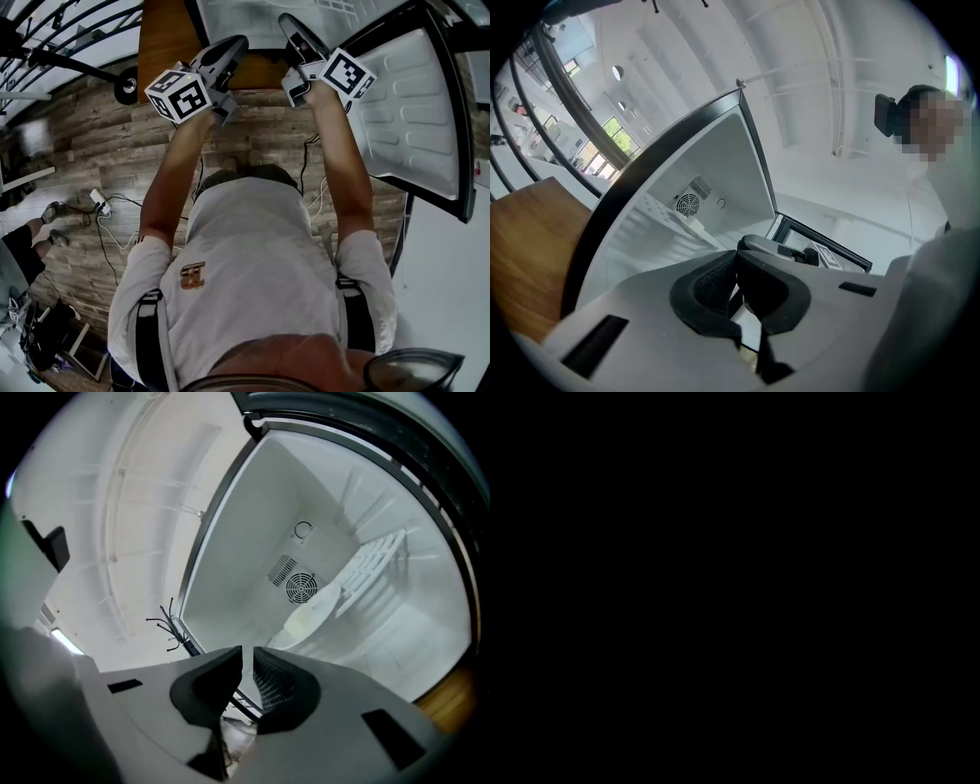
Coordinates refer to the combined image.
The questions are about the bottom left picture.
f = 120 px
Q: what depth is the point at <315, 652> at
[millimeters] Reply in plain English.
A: The point at <315, 652> lies at roughly 274mm from the camera.
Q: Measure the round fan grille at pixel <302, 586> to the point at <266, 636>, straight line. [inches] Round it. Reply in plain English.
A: The point at <266, 636> lies at a distance from the round fan grille at pixel <302, 586> of about 7in.
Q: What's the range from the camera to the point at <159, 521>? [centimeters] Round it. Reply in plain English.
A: The point at <159, 521> has a depth from the camera of 192cm.
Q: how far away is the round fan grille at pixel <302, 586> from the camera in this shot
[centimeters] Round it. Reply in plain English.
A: The distance from the camera to the round fan grille at pixel <302, 586> is 29cm.
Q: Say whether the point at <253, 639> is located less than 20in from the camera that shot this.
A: Yes.
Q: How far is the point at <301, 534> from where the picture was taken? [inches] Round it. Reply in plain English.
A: The point at <301, 534> appears at a camera distance of 11in.
